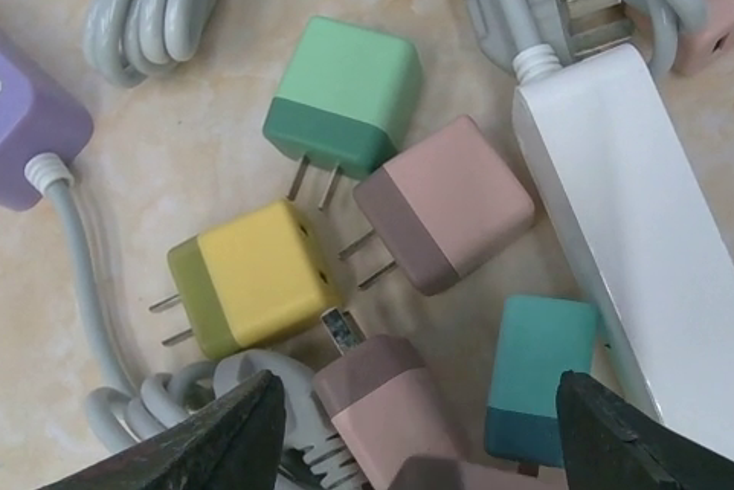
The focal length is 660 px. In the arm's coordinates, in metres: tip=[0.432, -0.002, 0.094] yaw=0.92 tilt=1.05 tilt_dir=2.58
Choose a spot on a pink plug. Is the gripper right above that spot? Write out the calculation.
Pink plug: pixel (444, 202)
Spot straight below the gripper: (466, 389)
Error right in the image ≈ -0.003 m
Error up in the image ≈ 0.057 m
Image right, in the arm's axes = (cos(yaw), sin(yaw)) = (cos(0.92), sin(0.92)) = (0.606, 0.796)
Image up, in the arm's axes = (-sin(yaw), cos(yaw)) = (-0.796, 0.606)
Move = error right × image right + error up × image up = -0.003 × (0.606, 0.796) + 0.057 × (-0.796, 0.606) = (-0.047, 0.032) m
Target = tip + move = (0.432, -0.002) + (-0.047, 0.032) = (0.385, 0.030) m
Distance to move = √((-0.047)² + 0.032²) = 0.057 m
Lined up (within 0.02 m)? 0.057 ≥ 0.02, so no
